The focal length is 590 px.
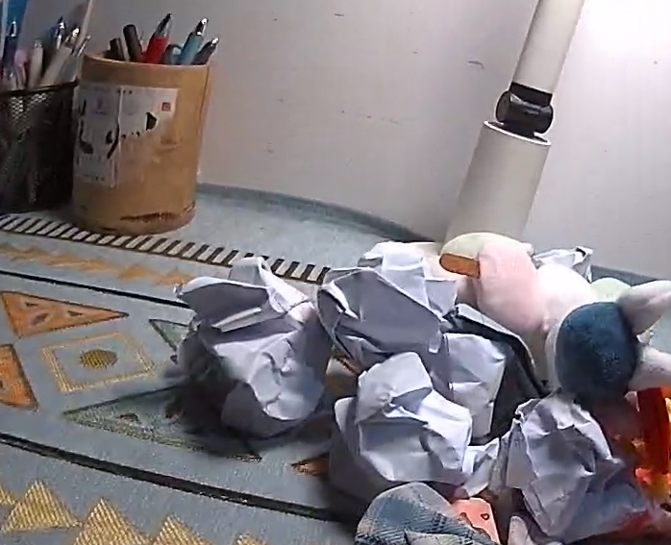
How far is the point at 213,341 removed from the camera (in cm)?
22.9

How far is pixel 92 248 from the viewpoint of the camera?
0.377 meters

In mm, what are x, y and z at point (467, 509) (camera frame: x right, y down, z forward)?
(44, 79, 183)

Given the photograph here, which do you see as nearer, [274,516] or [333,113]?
[274,516]

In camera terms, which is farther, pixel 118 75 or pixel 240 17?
pixel 240 17

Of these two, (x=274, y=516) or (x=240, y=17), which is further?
(x=240, y=17)

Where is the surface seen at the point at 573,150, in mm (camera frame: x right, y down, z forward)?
(177, -102, 427)

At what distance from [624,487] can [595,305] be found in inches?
2.64

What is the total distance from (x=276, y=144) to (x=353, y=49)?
0.312ft

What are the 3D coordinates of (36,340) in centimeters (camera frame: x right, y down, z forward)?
(-15.2, 2.6, 27.1)

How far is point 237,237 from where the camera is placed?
42.6 centimetres

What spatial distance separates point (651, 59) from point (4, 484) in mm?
478

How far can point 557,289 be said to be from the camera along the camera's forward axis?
0.296 metres

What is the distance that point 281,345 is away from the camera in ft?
0.738

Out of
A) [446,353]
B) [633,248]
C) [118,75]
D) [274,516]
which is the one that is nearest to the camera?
[274,516]

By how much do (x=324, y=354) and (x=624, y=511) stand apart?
0.129m

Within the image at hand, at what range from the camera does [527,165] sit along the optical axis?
1.181 ft

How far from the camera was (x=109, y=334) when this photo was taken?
28.5cm

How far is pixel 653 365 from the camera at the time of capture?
0.564 ft

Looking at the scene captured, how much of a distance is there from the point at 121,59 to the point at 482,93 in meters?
0.264

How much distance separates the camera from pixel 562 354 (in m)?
0.196

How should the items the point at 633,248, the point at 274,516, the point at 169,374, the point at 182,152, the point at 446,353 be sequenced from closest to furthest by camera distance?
the point at 274,516 < the point at 446,353 < the point at 169,374 < the point at 182,152 < the point at 633,248
